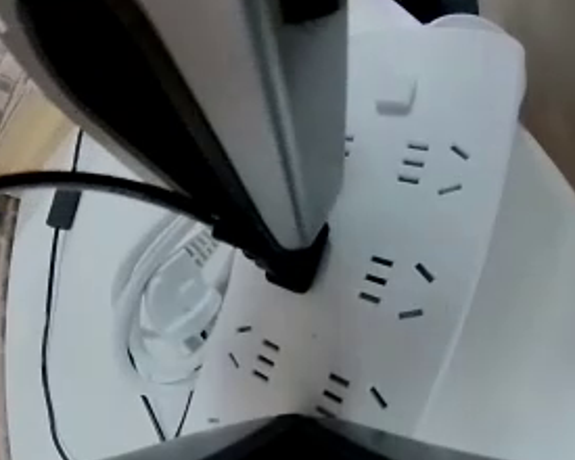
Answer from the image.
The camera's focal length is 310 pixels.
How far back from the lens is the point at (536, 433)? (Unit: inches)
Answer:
3.0 inches
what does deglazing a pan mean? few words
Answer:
loosening browned bits with liquid
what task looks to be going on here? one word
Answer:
Plugging
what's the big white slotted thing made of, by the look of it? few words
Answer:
white plastic
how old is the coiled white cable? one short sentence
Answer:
Can't tell its age from a photo.
